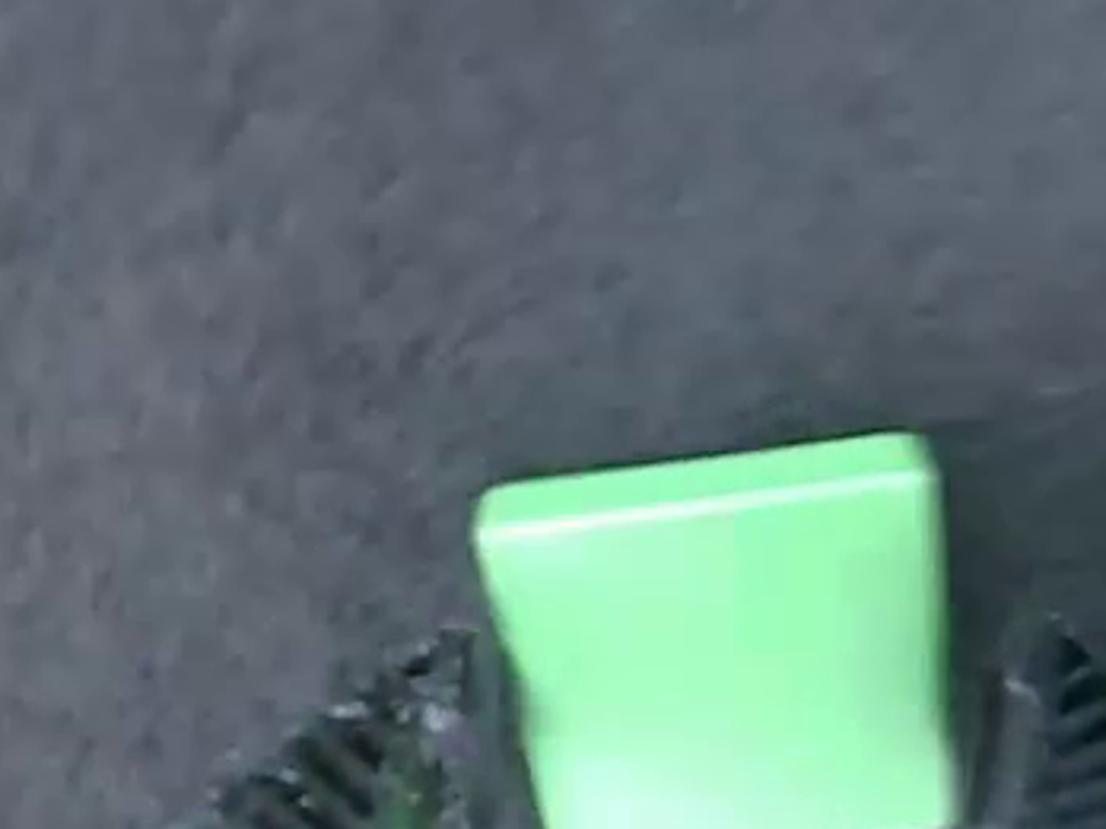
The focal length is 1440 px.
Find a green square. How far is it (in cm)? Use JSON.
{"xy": [726, 646], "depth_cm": 11.8}
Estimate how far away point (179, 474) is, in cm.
12.2
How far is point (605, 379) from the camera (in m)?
0.118
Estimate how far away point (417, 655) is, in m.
0.124
